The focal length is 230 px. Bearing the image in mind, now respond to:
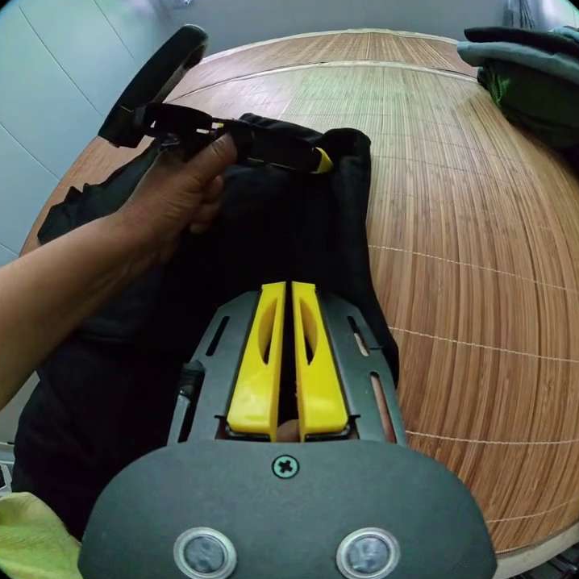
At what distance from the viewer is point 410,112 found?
40.9cm

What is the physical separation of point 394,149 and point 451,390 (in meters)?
0.42

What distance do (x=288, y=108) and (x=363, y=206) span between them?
46.0 cm

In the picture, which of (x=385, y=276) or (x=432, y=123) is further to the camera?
(x=432, y=123)

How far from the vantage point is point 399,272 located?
27.4 cm

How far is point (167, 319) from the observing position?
1.017ft

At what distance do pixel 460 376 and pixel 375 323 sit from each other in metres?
0.13

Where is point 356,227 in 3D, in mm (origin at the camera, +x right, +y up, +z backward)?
(86, 79, -275)

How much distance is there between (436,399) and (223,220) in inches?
15.50

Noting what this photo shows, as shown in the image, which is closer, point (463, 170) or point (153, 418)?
point (153, 418)

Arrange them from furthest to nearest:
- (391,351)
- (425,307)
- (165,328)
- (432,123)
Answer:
(432,123) → (165,328) → (425,307) → (391,351)

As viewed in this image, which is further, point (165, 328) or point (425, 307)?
point (165, 328)

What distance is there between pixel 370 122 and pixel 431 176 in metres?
0.21

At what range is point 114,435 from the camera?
0.817 feet

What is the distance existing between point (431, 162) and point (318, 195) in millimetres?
240

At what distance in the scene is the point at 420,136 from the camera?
1.214 feet

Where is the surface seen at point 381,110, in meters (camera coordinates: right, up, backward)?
(0.225, 0.441, -0.431)

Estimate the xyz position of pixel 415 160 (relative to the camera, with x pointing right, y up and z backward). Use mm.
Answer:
(235, 241, -346)

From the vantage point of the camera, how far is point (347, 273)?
0.849 feet

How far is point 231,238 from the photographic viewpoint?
34.0 cm

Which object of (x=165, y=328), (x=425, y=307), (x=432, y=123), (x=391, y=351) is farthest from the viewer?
(x=432, y=123)

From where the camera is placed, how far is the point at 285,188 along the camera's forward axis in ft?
1.18

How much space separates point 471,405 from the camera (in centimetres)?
18.8
